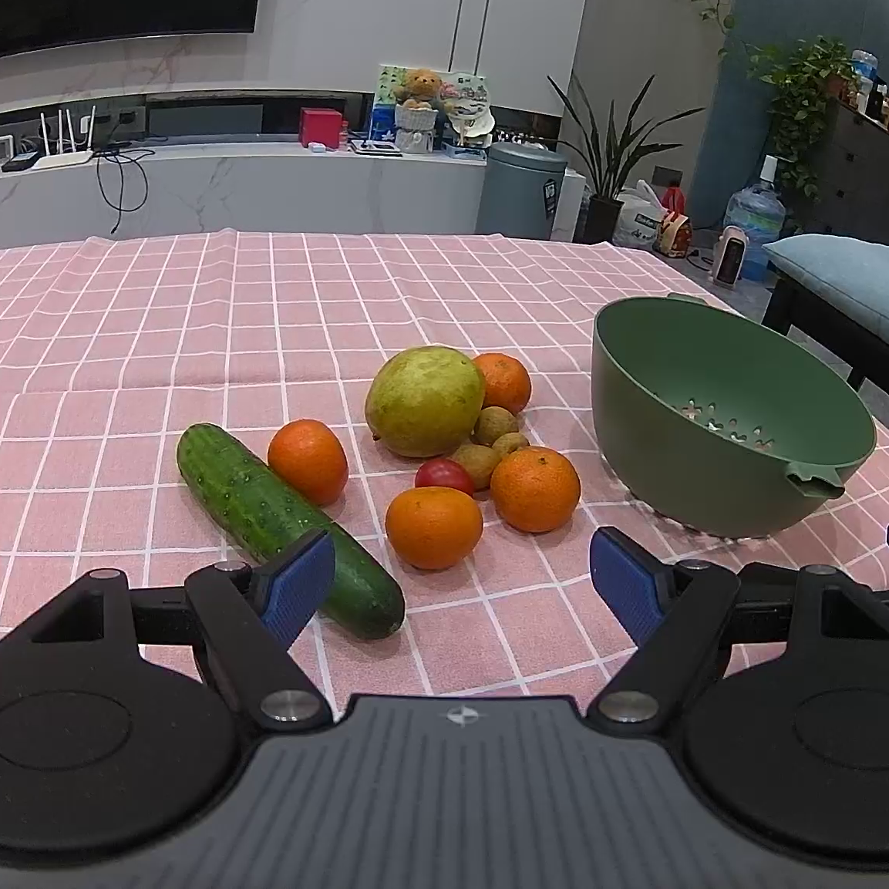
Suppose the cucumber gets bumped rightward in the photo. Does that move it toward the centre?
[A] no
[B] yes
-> B
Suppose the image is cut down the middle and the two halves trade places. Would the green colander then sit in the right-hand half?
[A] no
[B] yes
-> A
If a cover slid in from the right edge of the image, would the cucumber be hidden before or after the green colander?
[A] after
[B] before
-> A
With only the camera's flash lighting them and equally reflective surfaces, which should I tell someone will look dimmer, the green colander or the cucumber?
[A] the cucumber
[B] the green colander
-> B
